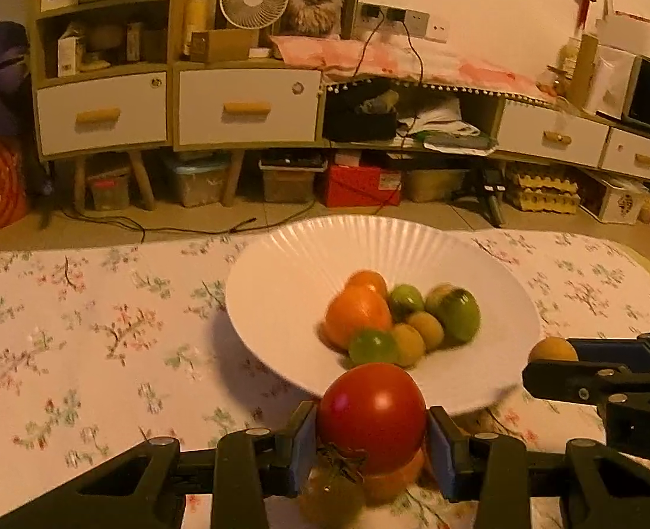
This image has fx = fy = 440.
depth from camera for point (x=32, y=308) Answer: Approx. 11.8 inches
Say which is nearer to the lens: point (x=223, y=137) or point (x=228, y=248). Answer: Point (x=228, y=248)
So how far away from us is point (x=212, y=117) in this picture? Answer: Approx. 41.9 inches
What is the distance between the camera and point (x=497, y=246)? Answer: Approx. 17.0 inches
